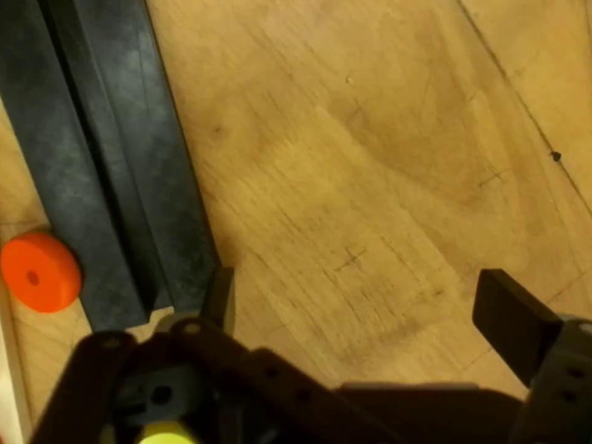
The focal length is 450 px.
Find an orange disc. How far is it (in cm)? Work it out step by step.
Pixel: (41, 272)
Edge pixels: (22, 234), (60, 310)
Apparent size = sqrt((60 - 22)^2 + (310 - 234)^2) = 85 px
Physical size: about 3.5 cm
Distance from the camera = focal length * physical size / apparent size = 450 * 3.5 / 85 = 18.5 cm
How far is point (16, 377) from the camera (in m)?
0.214
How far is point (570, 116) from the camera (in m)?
0.224
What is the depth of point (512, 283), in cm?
14.1
